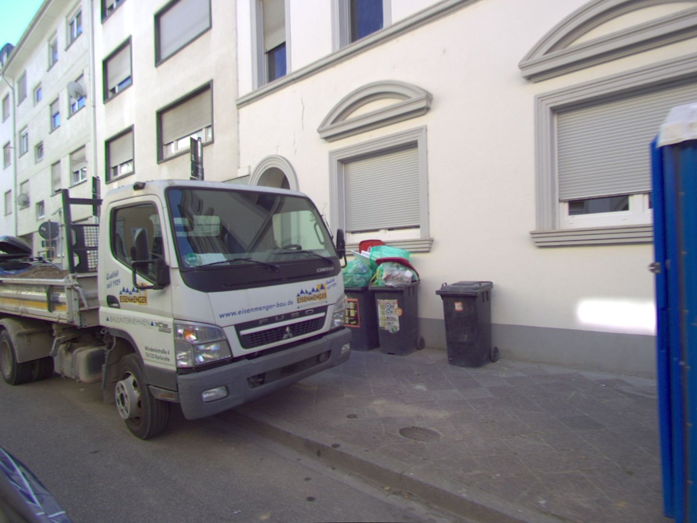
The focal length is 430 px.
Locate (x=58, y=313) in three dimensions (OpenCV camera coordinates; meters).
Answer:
(-2.93, 0.51, 4.52)

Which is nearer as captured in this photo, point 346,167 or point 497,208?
point 497,208

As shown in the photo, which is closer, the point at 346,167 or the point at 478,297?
the point at 478,297

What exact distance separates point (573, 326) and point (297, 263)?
343cm

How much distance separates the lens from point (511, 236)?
567 cm

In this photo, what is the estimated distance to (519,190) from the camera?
5.60 meters

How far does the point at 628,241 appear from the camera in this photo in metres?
4.76

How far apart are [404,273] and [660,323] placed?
9.89 ft

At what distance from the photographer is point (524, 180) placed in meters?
5.53

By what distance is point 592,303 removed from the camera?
16.3 ft

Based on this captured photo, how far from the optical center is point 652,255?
15.1 ft

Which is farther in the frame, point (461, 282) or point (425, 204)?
point (425, 204)

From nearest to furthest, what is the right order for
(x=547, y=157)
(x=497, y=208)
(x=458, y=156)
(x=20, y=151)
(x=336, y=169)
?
(x=547, y=157), (x=497, y=208), (x=458, y=156), (x=336, y=169), (x=20, y=151)

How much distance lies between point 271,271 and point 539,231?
3.45m

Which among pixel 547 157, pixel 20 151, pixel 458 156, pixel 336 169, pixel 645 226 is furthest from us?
pixel 20 151

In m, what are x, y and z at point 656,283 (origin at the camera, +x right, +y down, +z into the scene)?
(3.33, 0.24, 4.57)

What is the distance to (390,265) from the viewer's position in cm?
623

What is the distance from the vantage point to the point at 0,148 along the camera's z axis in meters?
28.2

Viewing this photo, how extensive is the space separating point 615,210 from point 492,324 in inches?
78.2

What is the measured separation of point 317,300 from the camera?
418cm

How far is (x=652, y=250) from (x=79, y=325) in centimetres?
712

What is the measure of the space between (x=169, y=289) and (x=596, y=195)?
16.2 ft

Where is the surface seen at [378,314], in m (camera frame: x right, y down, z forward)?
(0.45, 0.75, 6.38)
